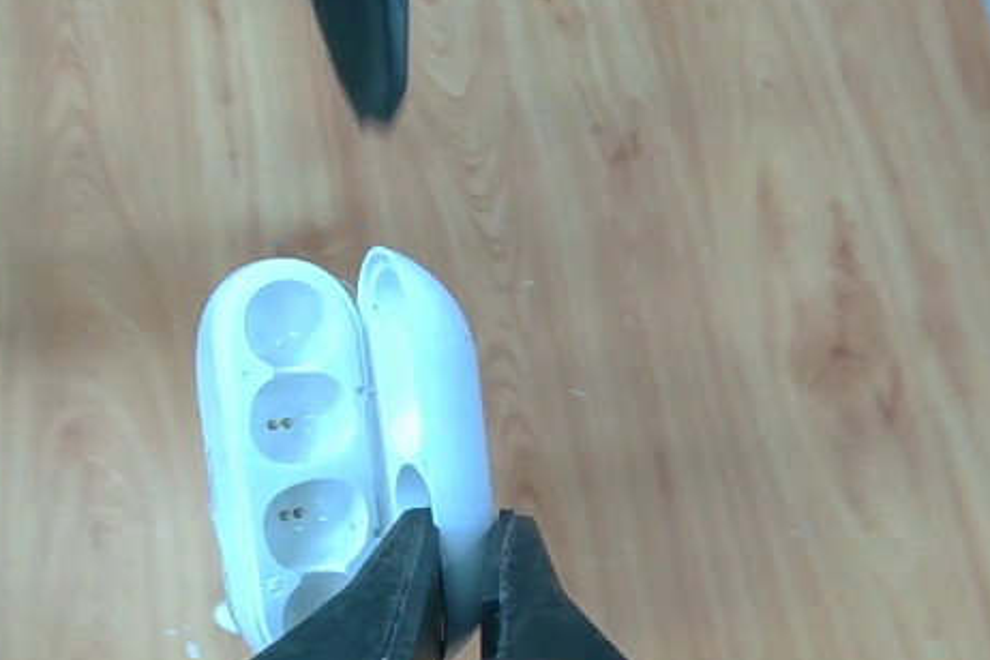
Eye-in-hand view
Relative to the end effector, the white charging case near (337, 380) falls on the left.
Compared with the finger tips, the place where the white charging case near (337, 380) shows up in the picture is higher.
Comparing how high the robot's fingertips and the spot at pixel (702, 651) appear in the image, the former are higher.
